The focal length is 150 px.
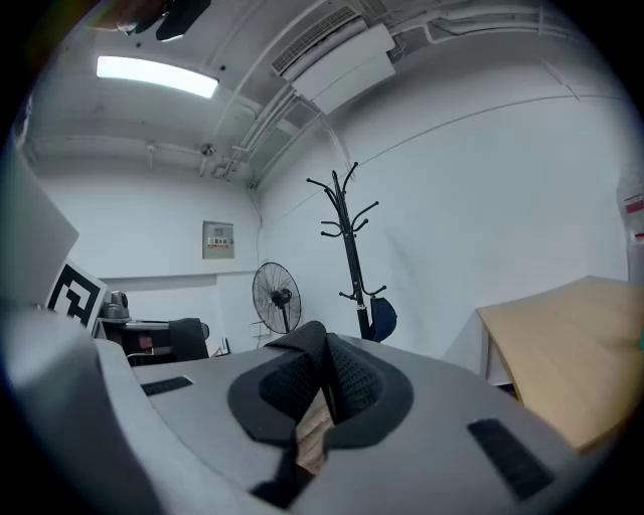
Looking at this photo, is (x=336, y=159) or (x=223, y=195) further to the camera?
(x=223, y=195)

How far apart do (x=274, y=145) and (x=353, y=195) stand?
1.774 m

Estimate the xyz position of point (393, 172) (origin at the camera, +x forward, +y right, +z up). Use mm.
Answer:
(1171, 622, 755)

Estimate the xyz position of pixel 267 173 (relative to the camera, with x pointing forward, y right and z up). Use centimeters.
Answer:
(252.1, -103.6, 156.8)

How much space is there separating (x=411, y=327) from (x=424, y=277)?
41.2 cm

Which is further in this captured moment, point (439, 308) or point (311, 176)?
point (311, 176)

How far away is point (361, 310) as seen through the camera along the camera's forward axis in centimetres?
74.3

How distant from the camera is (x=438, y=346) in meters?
0.897

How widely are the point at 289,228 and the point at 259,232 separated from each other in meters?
0.878

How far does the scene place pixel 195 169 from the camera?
79.48 inches

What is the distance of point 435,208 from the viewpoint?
96.6 centimetres

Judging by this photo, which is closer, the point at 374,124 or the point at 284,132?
the point at 374,124

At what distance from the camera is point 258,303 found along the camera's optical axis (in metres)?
1.596

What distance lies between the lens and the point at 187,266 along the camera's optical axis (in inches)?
69.05

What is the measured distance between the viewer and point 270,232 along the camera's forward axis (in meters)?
2.426

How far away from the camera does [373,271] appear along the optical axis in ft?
4.216

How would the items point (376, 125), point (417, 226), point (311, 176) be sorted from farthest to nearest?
point (311, 176)
point (376, 125)
point (417, 226)

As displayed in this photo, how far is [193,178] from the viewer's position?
1983 mm

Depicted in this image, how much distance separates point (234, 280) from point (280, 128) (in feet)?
7.958

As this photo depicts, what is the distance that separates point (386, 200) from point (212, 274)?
8.117 feet

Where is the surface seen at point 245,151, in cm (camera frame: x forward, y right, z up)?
(192.6, -120.9, 165.4)

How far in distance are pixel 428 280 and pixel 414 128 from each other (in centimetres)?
134.3

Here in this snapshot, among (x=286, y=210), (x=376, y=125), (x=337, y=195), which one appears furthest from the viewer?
(x=286, y=210)
